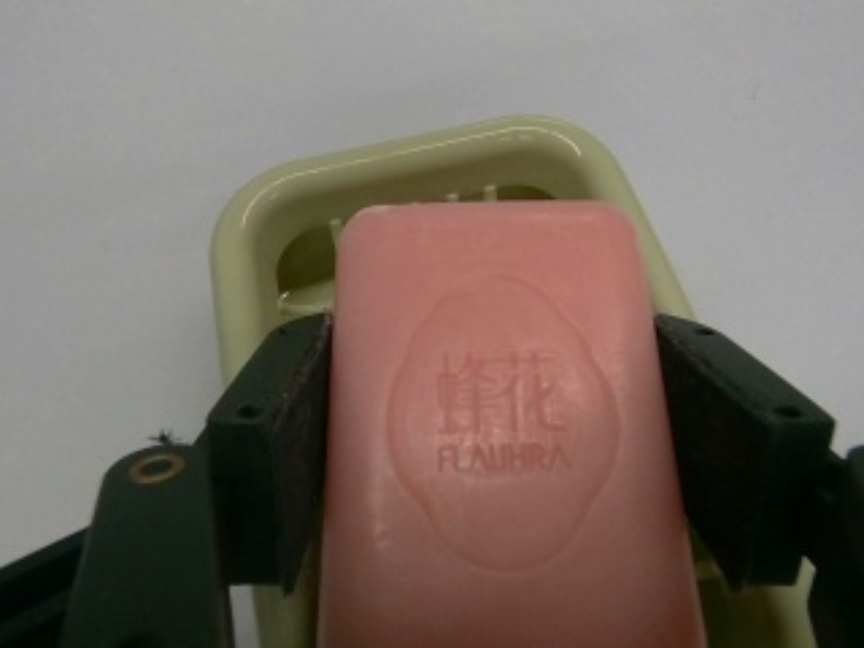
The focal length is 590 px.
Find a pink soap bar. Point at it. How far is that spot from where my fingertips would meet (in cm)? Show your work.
Where the fingertips would meet: pixel (476, 363), depth ~ 11.4 cm
Pink soap bar: pixel (508, 541), depth ~ 6.9 cm
Forward = object depth - fingertip depth = 6.9 - 11.4 = -4.5 cm
Right of the fingertips ~ 0.0 cm
Down from the fingertips ~ 1.8 cm
Total distance = sqrt(forward**2 + right**2 + down**2) = sqrt((-4.5)**2 + 0.0**2 + 1.8**2) = 4.8 cm
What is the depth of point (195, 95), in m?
0.170
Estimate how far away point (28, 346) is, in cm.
14.1
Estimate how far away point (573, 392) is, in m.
0.075
